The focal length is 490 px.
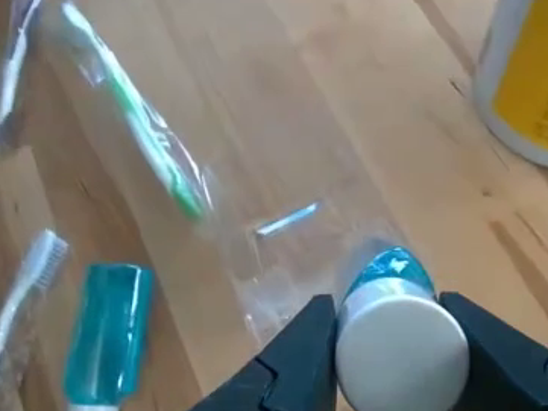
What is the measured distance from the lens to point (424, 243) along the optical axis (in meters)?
0.26

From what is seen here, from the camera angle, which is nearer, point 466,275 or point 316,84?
point 466,275

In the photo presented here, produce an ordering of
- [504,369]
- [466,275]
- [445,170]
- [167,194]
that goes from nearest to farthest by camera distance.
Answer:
[504,369], [466,275], [445,170], [167,194]

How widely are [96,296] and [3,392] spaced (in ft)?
0.23

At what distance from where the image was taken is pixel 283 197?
0.28m

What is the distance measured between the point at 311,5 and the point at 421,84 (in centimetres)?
9.5

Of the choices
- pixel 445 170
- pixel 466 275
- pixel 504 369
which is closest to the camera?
pixel 504 369

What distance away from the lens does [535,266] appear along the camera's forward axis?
0.794 ft

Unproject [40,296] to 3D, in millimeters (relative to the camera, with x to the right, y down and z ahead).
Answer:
(-127, 51, 287)

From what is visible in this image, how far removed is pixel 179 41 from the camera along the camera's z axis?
339mm

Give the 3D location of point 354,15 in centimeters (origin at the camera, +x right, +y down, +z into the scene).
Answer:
(5.4, -12.5, 32.3)

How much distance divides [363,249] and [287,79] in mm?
121

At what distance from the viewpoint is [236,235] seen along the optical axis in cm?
28.1

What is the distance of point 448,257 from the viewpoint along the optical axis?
253 millimetres

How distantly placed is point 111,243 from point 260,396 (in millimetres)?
248

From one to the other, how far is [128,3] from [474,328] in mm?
347

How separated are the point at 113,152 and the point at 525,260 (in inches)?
9.79

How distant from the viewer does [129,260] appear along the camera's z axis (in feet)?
0.94

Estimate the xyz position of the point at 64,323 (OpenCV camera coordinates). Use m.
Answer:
(-0.112, 0.064, 0.280)

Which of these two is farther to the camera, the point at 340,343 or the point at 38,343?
the point at 38,343

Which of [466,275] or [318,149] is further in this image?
[318,149]

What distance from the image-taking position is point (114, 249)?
29.1 centimetres

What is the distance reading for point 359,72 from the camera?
0.31 meters
